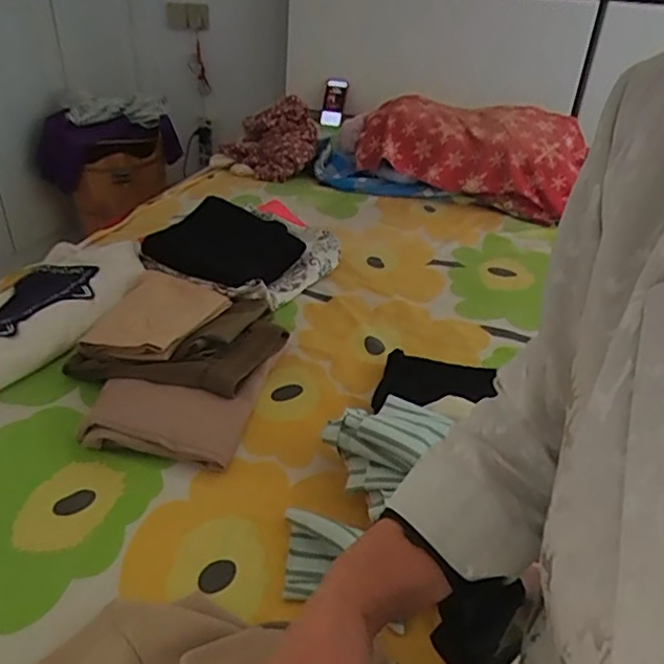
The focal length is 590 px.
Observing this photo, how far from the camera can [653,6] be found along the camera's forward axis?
1690 mm

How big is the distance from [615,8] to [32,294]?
67.38 inches

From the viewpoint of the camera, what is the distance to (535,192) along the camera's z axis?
1.47 meters

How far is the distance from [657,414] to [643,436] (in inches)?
0.42

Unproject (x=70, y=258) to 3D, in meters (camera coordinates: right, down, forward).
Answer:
(-0.500, -0.141, 1.135)

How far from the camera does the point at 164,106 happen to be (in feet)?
6.89

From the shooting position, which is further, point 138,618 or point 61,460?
point 61,460

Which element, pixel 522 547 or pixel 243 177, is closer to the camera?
pixel 522 547

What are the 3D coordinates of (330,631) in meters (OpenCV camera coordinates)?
(-0.001, 0.164, 0.325)

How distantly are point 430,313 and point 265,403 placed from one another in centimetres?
39.8

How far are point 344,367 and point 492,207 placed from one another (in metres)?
0.80

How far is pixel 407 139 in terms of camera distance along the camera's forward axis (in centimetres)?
154.1

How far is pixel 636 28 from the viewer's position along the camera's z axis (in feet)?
5.68

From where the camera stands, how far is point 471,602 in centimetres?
36.8

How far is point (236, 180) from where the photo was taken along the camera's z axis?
1657 mm

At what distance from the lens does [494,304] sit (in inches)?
44.53

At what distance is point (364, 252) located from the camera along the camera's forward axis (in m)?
1.28

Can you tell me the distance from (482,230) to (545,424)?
114.3cm

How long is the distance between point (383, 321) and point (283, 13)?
165.5cm

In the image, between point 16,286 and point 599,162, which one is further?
point 16,286

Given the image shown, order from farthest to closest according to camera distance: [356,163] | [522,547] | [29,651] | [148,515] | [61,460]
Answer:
[356,163] → [61,460] → [148,515] → [29,651] → [522,547]

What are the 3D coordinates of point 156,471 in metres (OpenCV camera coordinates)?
(-0.217, 0.173, 0.733)

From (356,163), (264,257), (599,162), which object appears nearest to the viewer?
(599,162)
